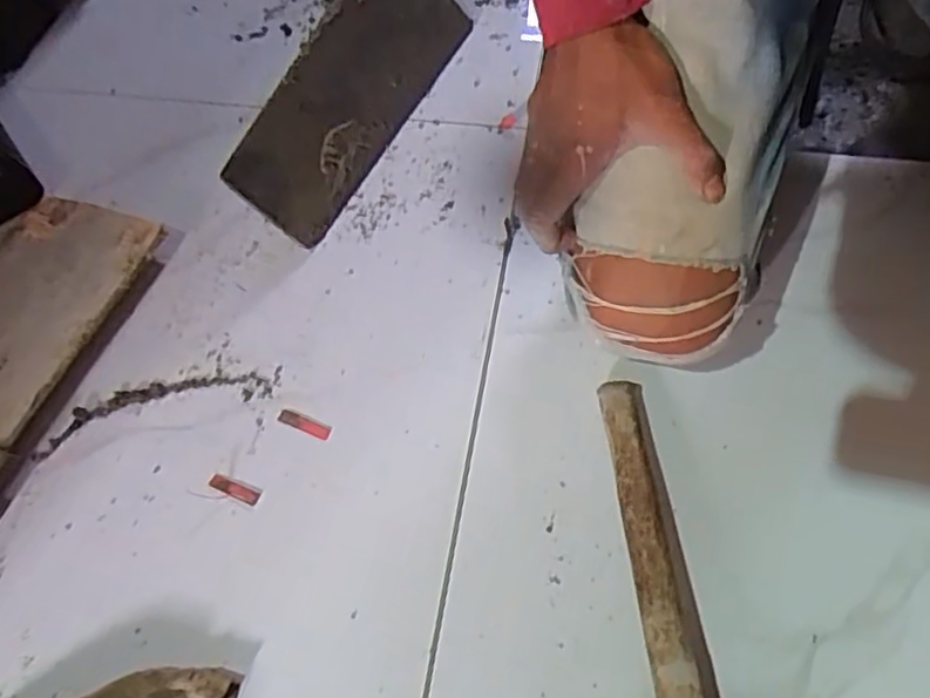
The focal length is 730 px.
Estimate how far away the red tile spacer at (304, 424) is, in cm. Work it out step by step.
Edges: (279, 412), (330, 436)
True size: about 4.1 cm
Size in pixels = sqrt((330 - 279)^2 + (436 - 412)^2) = 56 px
Distance = focal length * true size / size in pixels = 730 * 4.1 / 56 = 53.4 cm
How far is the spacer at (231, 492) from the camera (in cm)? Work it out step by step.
Edges: (209, 479), (259, 500)
True size: about 3.8 cm
Size in pixels = sqrt((259 - 209)^2 + (500 - 479)^2) = 54 px
Distance = focal length * true size / size in pixels = 730 * 3.8 / 54 = 51.4 cm
